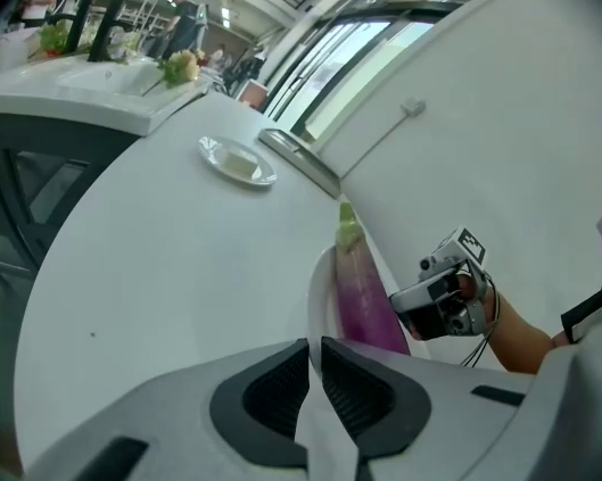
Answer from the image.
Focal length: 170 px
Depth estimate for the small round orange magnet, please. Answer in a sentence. I can't spot any small round orange magnet.
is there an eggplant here Yes
